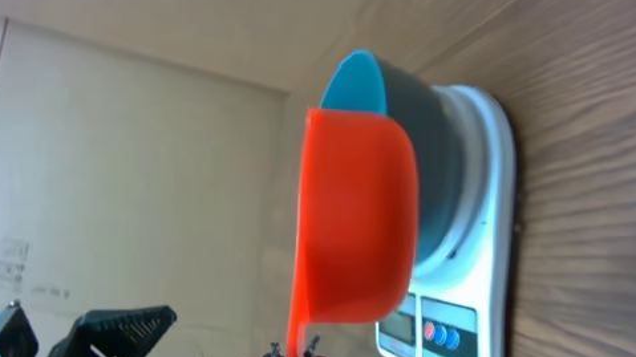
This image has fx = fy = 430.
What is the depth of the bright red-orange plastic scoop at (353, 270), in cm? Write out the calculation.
Actual span ≈ 2.7 cm
Endpoints: (297, 266), (409, 275)
Apparent span = √((409 − 297)² + (275 − 266)²) = 112 px
Distance from the camera = focal length × actual span ÷ apparent span = 430 × 2.7 ÷ 112 = 10.4 cm
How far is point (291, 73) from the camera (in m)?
0.93
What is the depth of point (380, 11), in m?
0.55
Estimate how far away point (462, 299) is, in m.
0.28
